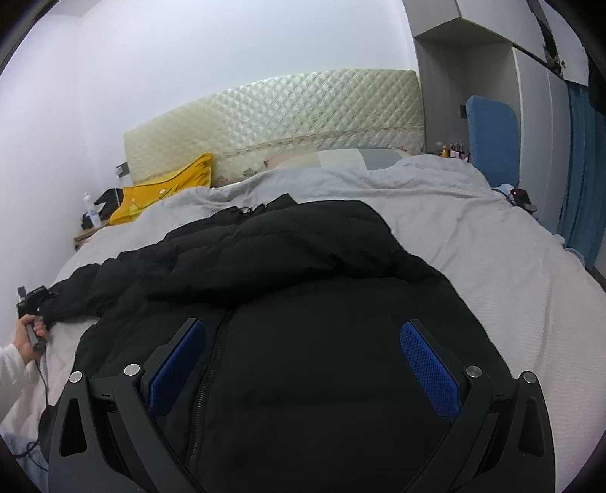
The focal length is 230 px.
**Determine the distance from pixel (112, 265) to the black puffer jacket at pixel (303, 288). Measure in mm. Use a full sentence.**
distance from pixel (112, 265) to the black puffer jacket at pixel (303, 288) is roughly 436 mm

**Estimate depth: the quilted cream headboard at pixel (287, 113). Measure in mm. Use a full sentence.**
From where the picture was taken, the quilted cream headboard at pixel (287, 113) is about 1007 mm away.

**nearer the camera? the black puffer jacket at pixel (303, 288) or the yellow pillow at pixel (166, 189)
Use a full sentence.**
Between the black puffer jacket at pixel (303, 288) and the yellow pillow at pixel (166, 189), the one closer to the camera is the black puffer jacket.

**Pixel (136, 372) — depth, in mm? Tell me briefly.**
The picture puts pixel (136, 372) at a depth of 60 mm.

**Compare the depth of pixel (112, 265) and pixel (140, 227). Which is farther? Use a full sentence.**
Depth comparison of pixel (112, 265) and pixel (140, 227): the farther is pixel (140, 227).

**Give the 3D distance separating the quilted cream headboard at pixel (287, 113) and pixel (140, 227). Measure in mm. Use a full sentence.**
distance from the quilted cream headboard at pixel (287, 113) to pixel (140, 227) is roughly 832 mm

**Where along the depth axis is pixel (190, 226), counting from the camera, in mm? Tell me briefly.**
Looking through the camera, pixel (190, 226) is about 497 mm away.

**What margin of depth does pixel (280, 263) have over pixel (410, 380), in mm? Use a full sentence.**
Pixel (280, 263) sits deeper in the scene than pixel (410, 380), by 129 mm.

